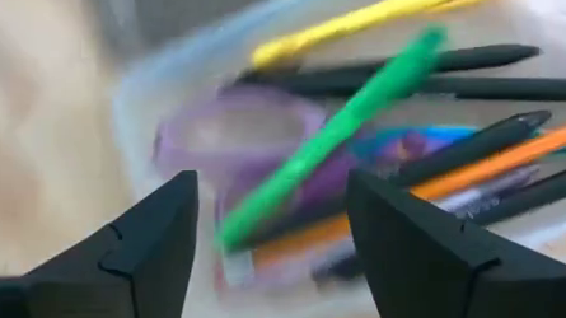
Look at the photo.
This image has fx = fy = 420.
### what is distance of the bright green pen @ column 332, row 136 to the camera
(Unit: cm) Answer in JSON.
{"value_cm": 19.1}

### How much do the fingers need to go left or right to get in line with the yellow pen @ column 398, row 6, in cm? Answer in JSON. Count right as positive.
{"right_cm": 6.3}

### Ignoring left-right and up-down, how far ahead of the fingers along the gripper's pointing direction is the yellow pen @ column 398, row 6, in cm? Answer in JSON.
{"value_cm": 10.9}

### What's the sideways correction so the jaws line up with the bright green pen @ column 332, row 136, in cm? Answer in JSON. Use signs: + is right.
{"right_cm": 3.0}

### Up or down in my own frame, to aim at the yellow pen @ column 398, row 6? Answer in JSON.
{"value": "up"}

